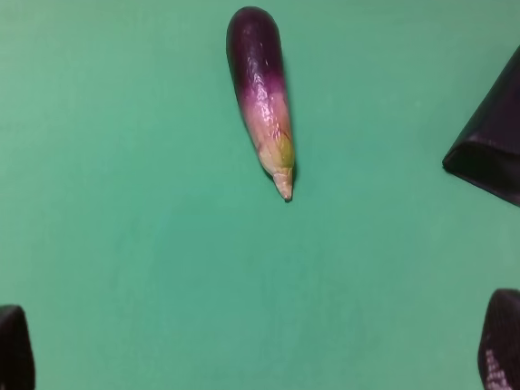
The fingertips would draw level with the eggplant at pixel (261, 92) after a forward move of 30.8 cm.
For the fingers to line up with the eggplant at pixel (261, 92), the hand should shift 1.9 cm right.
